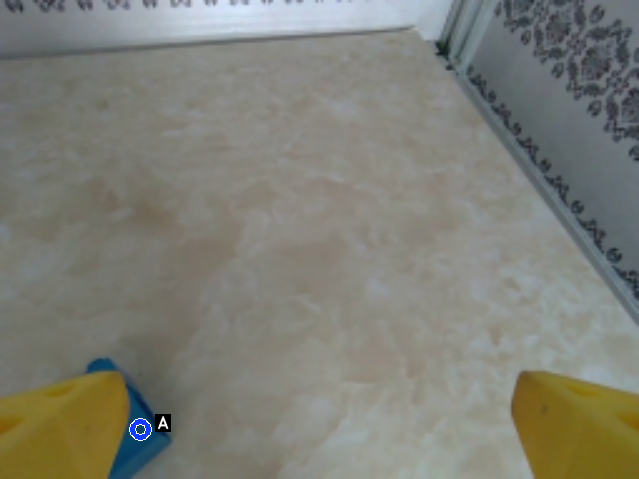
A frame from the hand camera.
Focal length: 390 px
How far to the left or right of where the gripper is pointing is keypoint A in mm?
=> 93 millimeters left
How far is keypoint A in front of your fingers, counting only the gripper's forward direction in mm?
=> 71 millimeters
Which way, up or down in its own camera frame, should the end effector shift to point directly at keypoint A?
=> down
